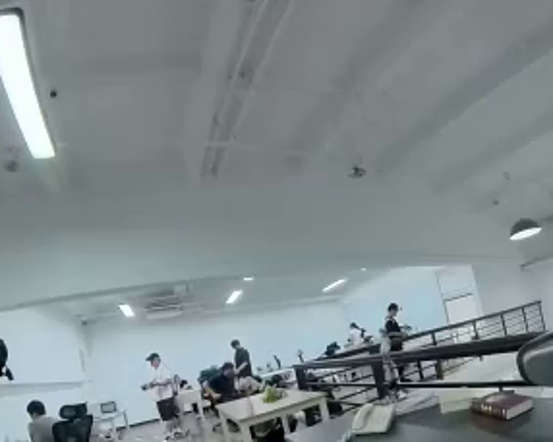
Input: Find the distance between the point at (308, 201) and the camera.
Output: The point at (308, 201) sits about 4.071 m away.
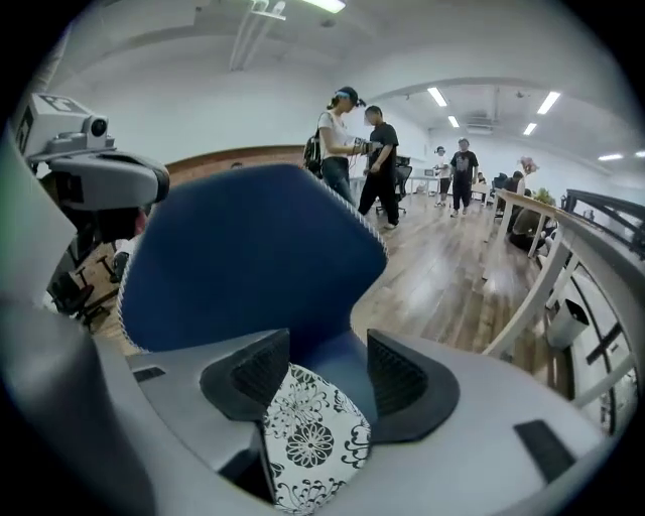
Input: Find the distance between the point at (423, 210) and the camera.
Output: The point at (423, 210) sits about 3.227 m away.
